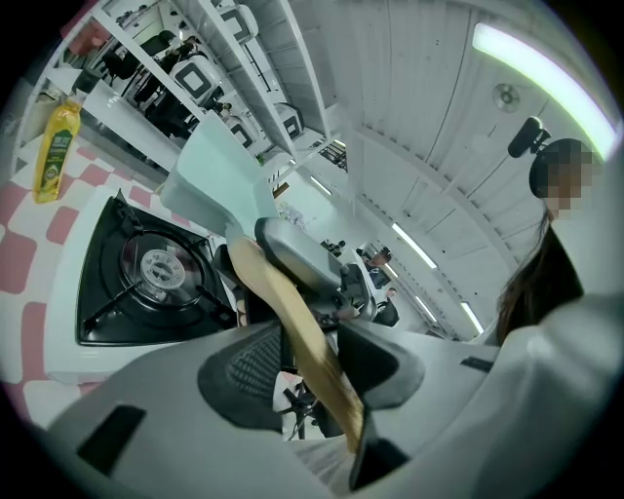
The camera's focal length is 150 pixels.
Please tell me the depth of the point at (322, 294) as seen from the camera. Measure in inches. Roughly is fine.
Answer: roughly 5in
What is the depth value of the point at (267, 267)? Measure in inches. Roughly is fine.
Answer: roughly 3in
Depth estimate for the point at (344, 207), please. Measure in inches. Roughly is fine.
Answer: roughly 182in
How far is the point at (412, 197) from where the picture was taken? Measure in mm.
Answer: roughly 2297mm
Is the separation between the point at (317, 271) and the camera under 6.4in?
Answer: yes
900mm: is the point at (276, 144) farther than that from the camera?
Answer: yes
